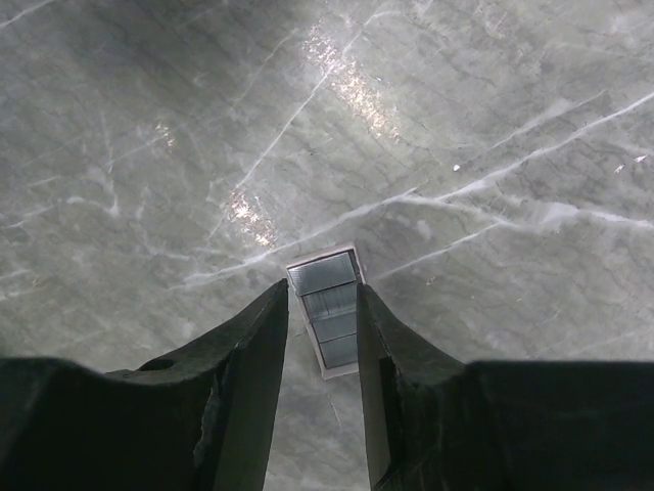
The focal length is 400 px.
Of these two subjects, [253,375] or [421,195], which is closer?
[253,375]

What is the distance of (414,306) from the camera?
18.1cm

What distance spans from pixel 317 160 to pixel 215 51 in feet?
0.20

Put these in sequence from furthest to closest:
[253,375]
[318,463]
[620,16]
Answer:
[318,463]
[620,16]
[253,375]

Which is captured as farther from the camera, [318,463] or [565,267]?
[318,463]

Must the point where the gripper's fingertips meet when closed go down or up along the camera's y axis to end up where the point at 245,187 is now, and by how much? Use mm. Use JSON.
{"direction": "up", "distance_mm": 43}

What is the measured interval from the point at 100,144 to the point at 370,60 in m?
0.12

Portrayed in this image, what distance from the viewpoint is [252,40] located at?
166 millimetres

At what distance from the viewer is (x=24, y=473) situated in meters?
0.03

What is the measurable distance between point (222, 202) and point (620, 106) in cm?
17.1

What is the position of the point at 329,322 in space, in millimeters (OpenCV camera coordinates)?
(-2, 36, 182)

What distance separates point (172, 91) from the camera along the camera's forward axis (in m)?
0.17

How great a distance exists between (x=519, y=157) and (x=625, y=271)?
0.227ft

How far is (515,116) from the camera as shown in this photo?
0.542ft

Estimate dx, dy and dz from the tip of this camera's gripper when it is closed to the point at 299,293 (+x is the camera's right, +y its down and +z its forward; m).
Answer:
(-0.010, 0.004, 0.031)

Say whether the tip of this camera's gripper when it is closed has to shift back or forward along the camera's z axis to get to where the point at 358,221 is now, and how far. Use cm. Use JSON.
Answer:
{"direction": "forward", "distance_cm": 2.7}

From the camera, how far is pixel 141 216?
18.2cm

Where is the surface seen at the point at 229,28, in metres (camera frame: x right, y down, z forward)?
(-0.044, -0.089, 0.166)

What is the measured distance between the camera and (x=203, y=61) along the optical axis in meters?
0.17

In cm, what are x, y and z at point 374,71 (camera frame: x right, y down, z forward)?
(1.7, -7.1, 16.6)

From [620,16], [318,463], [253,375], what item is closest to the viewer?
[253,375]

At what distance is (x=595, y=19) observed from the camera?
0.517 ft

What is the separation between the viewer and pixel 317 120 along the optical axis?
0.558 ft

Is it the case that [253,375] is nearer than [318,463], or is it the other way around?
[253,375]

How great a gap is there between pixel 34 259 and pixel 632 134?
0.27 metres

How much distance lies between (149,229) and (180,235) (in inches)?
0.57

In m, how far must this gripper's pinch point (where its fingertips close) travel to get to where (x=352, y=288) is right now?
0.03
